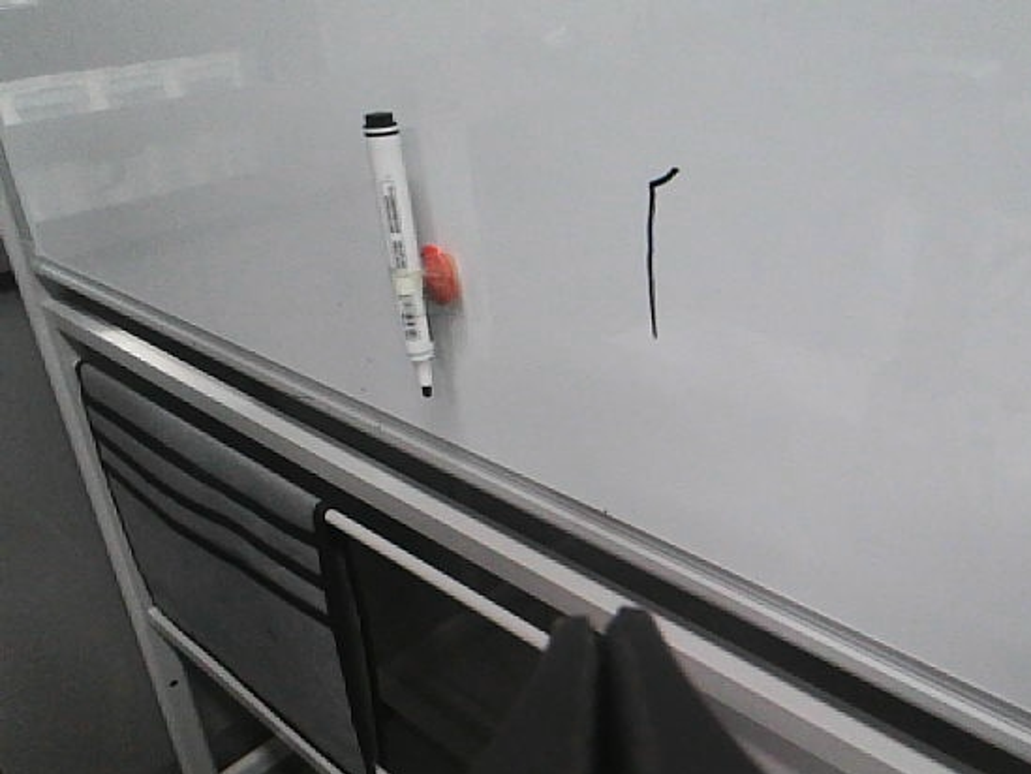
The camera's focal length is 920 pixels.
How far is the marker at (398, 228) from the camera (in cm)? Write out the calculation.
True size ≈ 13.6 cm
Edge pixels: (378, 113), (429, 394)
Size in pixels = √((429 - 378)² + (394 - 113)²) = 286 px
Distance from the camera = focal length · true size / size in pixels = 920 · 13.6 / 286 = 43.7 cm
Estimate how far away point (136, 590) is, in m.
1.036
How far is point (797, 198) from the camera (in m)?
0.307
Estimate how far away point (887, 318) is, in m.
0.302
